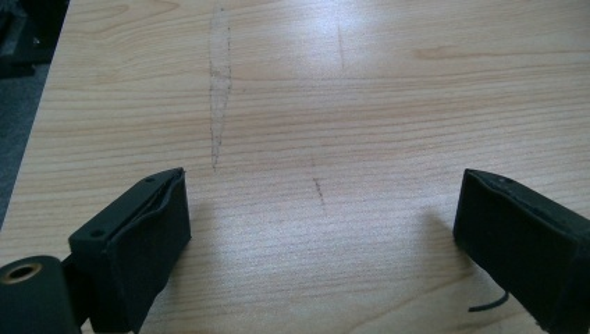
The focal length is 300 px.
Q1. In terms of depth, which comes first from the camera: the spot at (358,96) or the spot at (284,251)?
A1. the spot at (284,251)

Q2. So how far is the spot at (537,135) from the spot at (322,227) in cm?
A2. around 9.3 centimeters

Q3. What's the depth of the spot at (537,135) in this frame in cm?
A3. around 11.7 centimeters

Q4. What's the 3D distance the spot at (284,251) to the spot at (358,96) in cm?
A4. around 7.0 centimeters

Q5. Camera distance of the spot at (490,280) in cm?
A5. around 9.3 centimeters

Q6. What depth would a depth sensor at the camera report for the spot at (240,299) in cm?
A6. around 9.2 centimeters

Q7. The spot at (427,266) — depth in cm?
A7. around 9.6 centimeters

